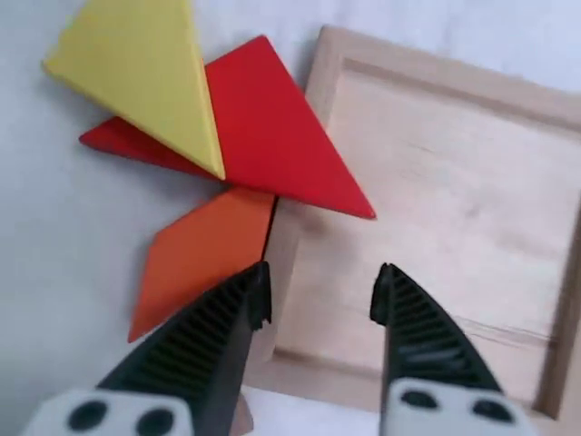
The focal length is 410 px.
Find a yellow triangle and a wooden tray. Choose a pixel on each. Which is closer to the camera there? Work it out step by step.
Yellow triangle: pixel (128, 54), depth ≈ 12.3 cm
Wooden tray: pixel (463, 153), depth ≈ 14.6 cm
Depths: 12.3 < 14.6
Closer: yellow triangle
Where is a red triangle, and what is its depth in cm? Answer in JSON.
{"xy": [279, 152], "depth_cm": 12.7}
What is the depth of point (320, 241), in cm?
14.3
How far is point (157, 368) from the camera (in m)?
0.085
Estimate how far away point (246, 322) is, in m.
0.110
